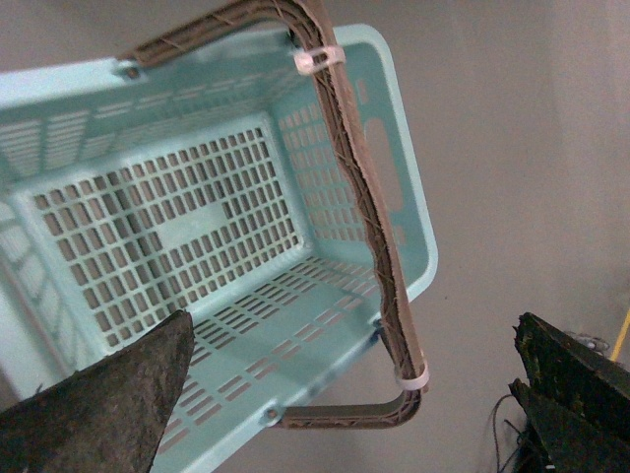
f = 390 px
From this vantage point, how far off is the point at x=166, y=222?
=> The depth is 44 centimetres.
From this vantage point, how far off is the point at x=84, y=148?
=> The depth is 34 centimetres.
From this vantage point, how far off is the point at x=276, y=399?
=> The depth is 32 centimetres.
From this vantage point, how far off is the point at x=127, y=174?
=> The depth is 42 centimetres.
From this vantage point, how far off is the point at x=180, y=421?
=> The depth is 32 centimetres.
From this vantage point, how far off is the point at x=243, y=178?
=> The depth is 50 centimetres.
